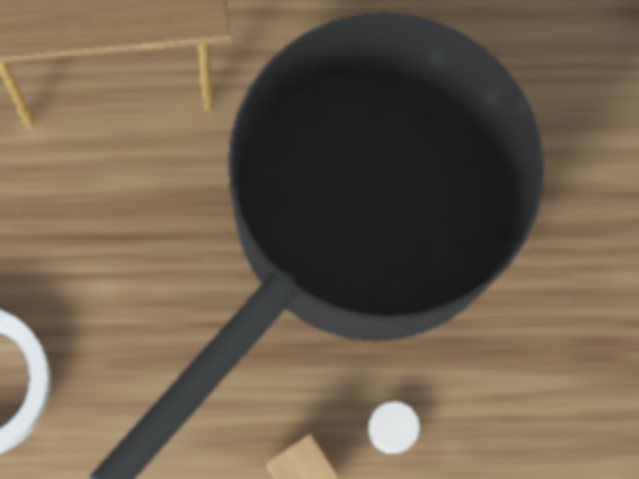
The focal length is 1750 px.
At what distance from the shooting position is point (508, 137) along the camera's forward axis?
1.179 metres

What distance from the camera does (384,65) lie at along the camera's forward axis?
1.217 meters

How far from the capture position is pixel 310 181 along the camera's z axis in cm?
121.2

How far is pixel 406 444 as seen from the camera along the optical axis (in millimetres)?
1170

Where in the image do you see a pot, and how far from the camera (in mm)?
(364, 197), 1211 mm

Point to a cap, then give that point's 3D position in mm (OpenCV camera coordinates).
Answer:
(392, 426), at (49, 124, 1172)

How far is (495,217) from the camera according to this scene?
1.212 m

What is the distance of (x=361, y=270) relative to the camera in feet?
3.942
